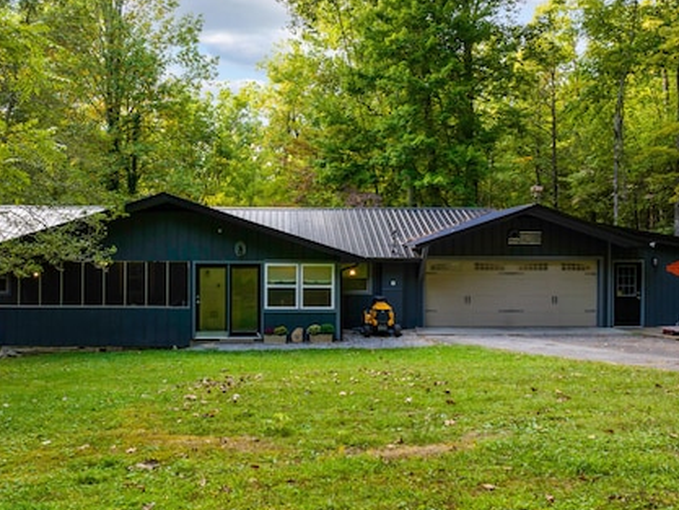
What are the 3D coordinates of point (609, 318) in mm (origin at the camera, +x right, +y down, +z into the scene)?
(7702, 1827, 17312)

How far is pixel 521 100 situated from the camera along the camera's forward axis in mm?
24440

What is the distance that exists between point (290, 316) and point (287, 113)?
16555 millimetres

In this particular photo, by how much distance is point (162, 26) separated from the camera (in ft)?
71.5

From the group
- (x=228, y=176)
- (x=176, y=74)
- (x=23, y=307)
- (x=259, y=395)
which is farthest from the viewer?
(x=228, y=176)

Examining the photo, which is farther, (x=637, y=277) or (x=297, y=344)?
(x=637, y=277)

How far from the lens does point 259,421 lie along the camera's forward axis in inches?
227

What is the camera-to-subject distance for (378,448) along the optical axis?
478cm

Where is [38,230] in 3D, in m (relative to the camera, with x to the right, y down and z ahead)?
(-5.58, -0.45, 10.41)

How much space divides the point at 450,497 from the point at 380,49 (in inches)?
827

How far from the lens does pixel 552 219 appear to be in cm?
1636

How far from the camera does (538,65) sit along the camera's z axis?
2403 centimetres

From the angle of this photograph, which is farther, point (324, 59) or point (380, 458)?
point (324, 59)

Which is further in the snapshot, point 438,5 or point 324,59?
point 324,59

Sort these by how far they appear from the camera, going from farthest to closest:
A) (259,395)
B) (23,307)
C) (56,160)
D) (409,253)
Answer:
(409,253) > (23,307) > (56,160) > (259,395)

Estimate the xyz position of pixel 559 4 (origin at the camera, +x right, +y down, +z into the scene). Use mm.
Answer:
(8506, -9776, 23503)

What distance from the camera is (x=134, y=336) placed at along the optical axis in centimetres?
1349

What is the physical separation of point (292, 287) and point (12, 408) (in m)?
8.40

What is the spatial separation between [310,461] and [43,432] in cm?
281

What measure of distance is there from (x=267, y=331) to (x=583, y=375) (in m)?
7.84

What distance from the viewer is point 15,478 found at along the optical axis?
13.2 ft

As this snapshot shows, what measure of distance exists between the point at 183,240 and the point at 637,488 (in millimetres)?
11559

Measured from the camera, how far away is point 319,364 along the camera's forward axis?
10360 millimetres
